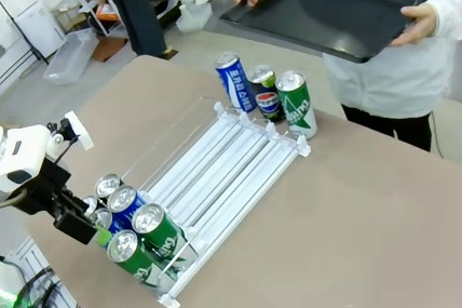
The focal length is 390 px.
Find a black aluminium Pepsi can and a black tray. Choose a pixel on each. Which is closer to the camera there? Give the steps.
Black aluminium Pepsi can: pixel (261, 79), depth: about 69.6 cm
Black tray: pixel (348, 18), depth: about 60.7 cm
Compare the depths: 60.7 < 69.6
Closer: black tray
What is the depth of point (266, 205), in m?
0.677
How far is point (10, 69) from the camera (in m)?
3.613
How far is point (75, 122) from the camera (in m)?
0.481
